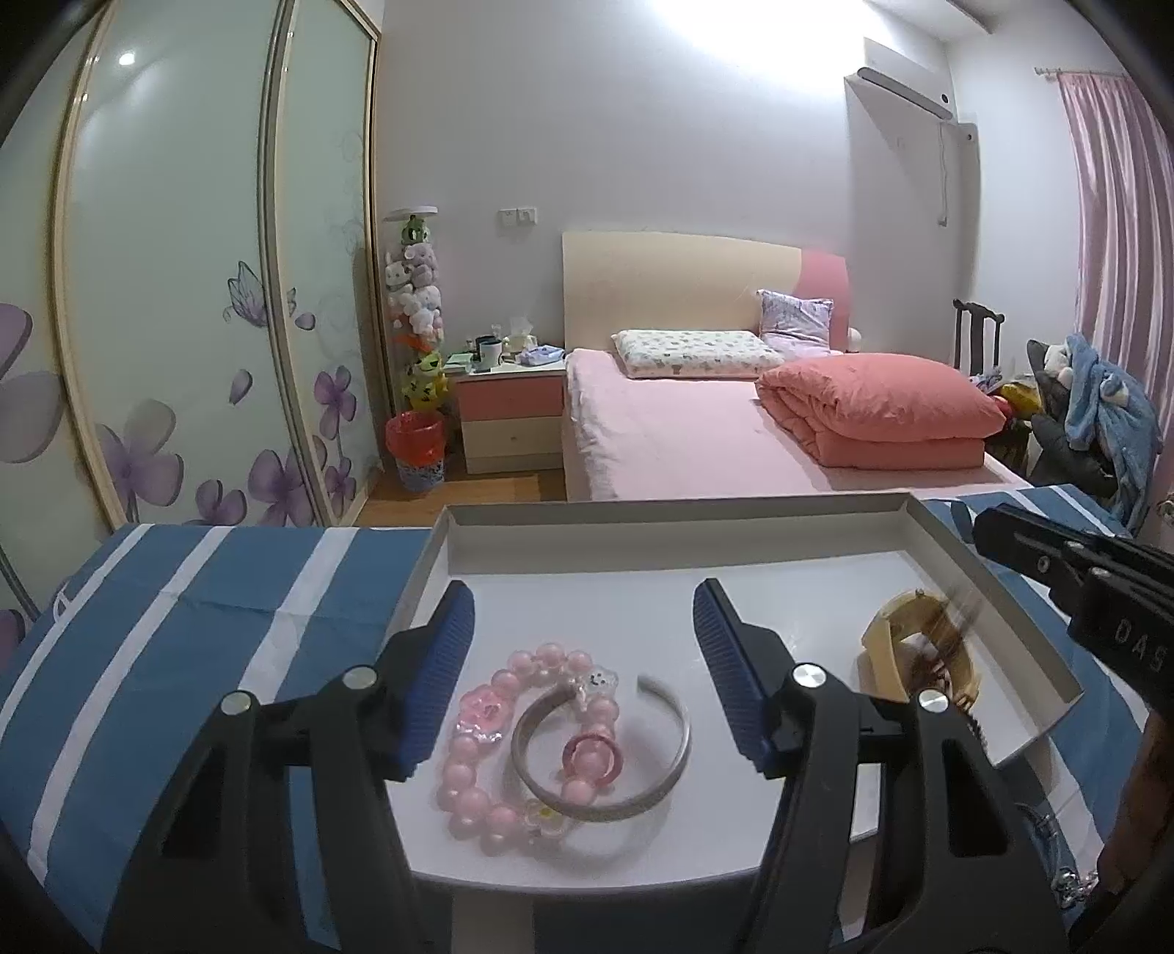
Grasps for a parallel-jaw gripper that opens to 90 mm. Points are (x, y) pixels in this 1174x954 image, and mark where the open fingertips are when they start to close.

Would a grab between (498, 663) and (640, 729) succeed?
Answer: Yes

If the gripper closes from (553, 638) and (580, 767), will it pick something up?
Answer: No

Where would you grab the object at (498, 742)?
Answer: [[428, 731], [647, 751]]

